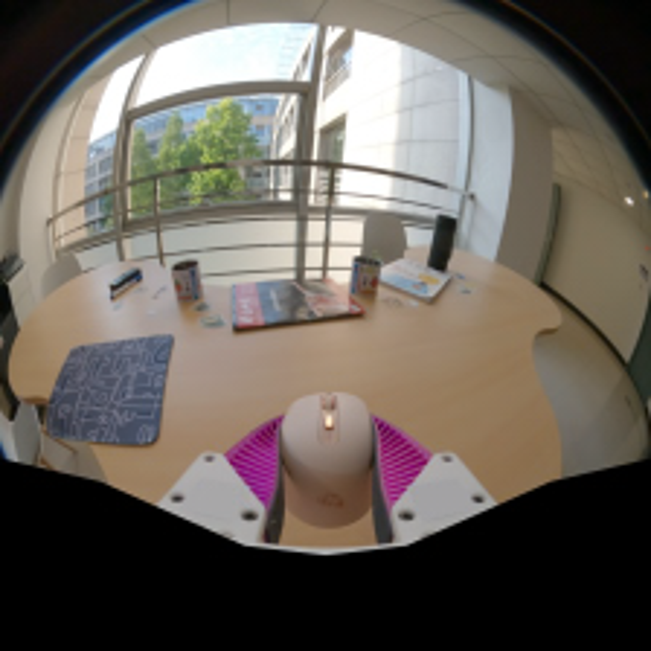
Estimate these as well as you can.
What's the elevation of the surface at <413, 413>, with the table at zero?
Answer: approx. 0.0 cm
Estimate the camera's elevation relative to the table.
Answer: approx. 27.7 cm
